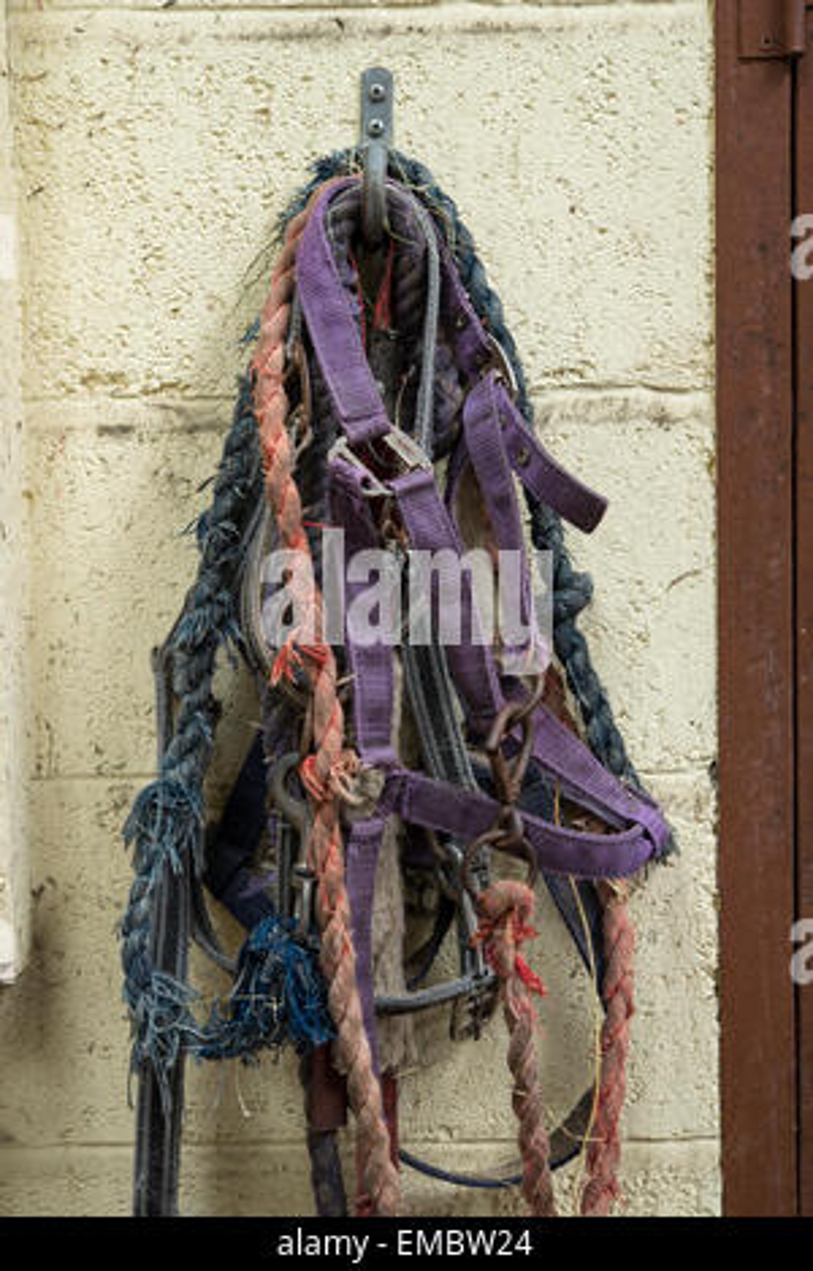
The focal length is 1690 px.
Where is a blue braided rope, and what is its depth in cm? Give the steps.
Location: (188, 757)
Opposite edges: (139, 1066), (242, 383)
Apparent size = √((242 − 139)² + (1066 − 383)²) = 691 px
Physical size ≈ 41.6 cm
Depth = focal length × physical size ÷ apparent size = 1690 × 41.6 ÷ 691 = 101.7 cm
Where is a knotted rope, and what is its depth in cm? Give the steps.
Location: (326, 746)
Opposite edges: (294, 218), (375, 1210)
Apparent size = √((375 − 294)² + (1210 − 218)²) = 995 px
Physical size ≈ 55.8 cm
Depth = focal length × physical size ÷ apparent size = 1690 × 55.8 ÷ 995 = 94.8 cm
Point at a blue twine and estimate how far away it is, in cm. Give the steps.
Location: (269, 998)
Opposite edges: (237, 1058), (302, 941)
Apparent size = √((302 − 237)² + (1058 − 941)²) = 134 px
Physical size ≈ 7.7 cm
Depth = focal length × physical size ÷ apparent size = 1690 × 7.7 ÷ 134 = 97.1 cm
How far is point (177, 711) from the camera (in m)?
1.04
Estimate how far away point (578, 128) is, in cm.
107.1
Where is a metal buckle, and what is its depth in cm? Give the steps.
Location: (397, 448)
Opposite edges: (329, 459), (426, 456)
Apparent size = √((426 − 329)² + (459 − 456)²) = 97 px
Physical size ≈ 5.6 cm
Depth = focal length × physical size ÷ apparent size = 1690 × 5.6 ÷ 97 = 97.6 cm
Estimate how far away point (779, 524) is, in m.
1.10
